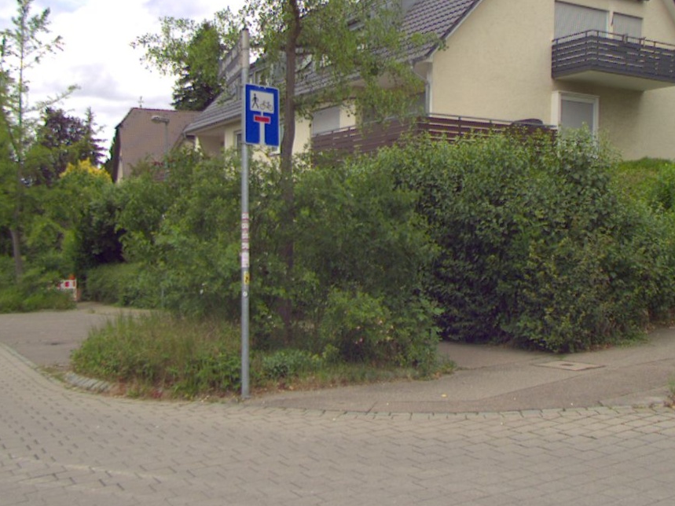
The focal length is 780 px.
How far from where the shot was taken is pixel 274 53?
893 centimetres

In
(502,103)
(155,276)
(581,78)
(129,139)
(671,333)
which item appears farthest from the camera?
(129,139)

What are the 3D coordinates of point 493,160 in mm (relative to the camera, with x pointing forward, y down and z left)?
(12889, -1463, -2552)

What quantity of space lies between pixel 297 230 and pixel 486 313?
386 centimetres

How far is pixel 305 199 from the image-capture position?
9052mm

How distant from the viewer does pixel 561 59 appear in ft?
76.5

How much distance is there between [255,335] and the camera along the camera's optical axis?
883 centimetres

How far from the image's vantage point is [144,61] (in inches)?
437

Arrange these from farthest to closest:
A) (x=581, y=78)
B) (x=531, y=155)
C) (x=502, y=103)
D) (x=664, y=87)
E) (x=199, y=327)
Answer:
1. (x=664, y=87)
2. (x=581, y=78)
3. (x=502, y=103)
4. (x=531, y=155)
5. (x=199, y=327)

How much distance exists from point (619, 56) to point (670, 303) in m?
13.2

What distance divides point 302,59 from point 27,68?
22895 millimetres

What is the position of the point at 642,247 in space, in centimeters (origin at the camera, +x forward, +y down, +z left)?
(1084, -7, -417)

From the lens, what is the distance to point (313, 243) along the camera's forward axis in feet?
35.7

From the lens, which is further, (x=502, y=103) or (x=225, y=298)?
(x=502, y=103)

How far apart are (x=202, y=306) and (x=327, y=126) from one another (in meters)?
18.7

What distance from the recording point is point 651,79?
80.3 ft

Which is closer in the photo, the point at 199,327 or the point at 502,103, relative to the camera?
the point at 199,327

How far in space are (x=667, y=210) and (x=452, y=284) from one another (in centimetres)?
366

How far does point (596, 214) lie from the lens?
1093 cm

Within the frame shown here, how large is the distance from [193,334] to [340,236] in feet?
7.82

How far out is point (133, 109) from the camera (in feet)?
203

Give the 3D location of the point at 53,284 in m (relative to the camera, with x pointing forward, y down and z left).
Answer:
(31.22, 1.20, 11.51)
